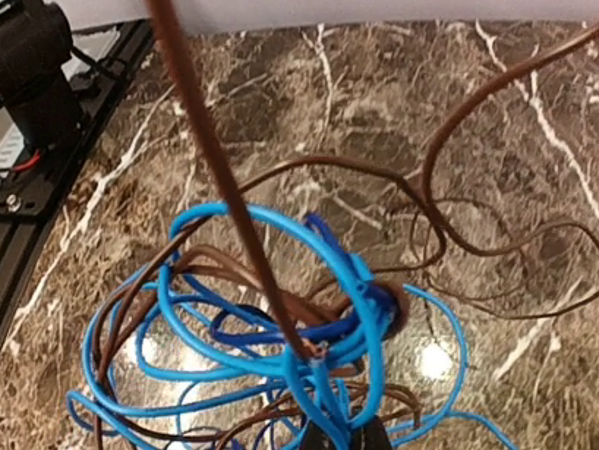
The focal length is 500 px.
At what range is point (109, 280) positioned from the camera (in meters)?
0.33

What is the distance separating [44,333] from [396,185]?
0.864ft

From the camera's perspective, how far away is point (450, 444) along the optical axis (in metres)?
0.23

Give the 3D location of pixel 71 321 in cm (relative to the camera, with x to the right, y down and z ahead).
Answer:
(-15.5, 6.7, 31.4)

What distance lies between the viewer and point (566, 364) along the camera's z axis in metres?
0.24

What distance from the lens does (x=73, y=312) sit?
31.8 cm

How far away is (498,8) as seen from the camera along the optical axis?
48.9cm

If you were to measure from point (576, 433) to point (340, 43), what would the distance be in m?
0.39

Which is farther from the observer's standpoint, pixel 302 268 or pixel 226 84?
pixel 226 84

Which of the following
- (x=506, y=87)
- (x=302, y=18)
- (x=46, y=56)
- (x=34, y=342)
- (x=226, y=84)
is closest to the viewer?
(x=34, y=342)

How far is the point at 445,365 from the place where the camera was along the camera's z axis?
0.845 feet

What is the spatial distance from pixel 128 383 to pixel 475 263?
8.73 inches

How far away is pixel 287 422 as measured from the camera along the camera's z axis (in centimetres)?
24.9

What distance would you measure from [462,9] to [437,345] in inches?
15.63

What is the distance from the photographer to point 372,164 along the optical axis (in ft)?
1.12

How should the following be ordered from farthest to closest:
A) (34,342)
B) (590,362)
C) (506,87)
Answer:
1. (506,87)
2. (34,342)
3. (590,362)

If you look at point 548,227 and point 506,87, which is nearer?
point 548,227

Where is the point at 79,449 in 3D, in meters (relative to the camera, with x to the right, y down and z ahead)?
(-0.130, 0.132, 0.258)

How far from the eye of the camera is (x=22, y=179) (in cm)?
40.0

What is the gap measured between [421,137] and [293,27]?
0.708ft

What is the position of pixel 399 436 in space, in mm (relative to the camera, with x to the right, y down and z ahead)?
(49, 108, 239)

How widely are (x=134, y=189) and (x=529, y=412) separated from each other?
1.035 feet
